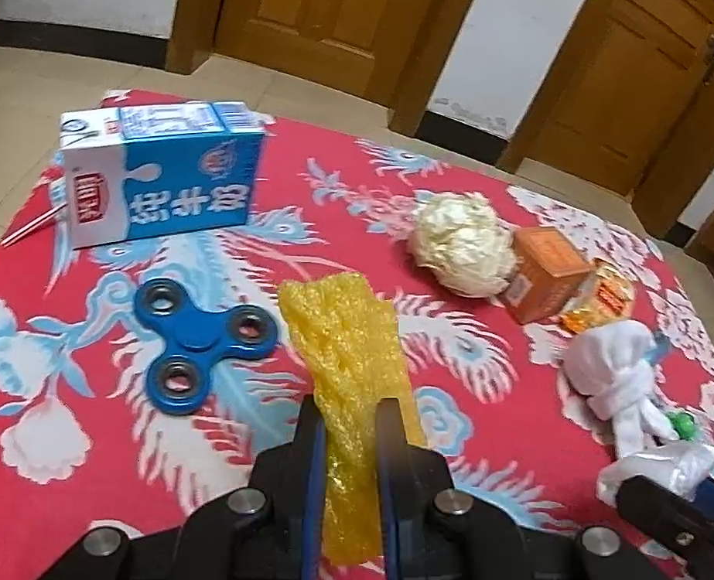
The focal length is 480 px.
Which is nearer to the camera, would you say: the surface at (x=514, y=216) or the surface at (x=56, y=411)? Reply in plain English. The surface at (x=56, y=411), it seems.
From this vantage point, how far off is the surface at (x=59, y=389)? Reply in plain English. The surface at (x=59, y=389) sits about 17.1 cm away.
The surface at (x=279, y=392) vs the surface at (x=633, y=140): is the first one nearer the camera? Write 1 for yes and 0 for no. 1
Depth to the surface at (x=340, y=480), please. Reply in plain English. Around 11.2 cm.
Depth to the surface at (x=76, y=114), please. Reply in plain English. It's about 20.1 cm away.
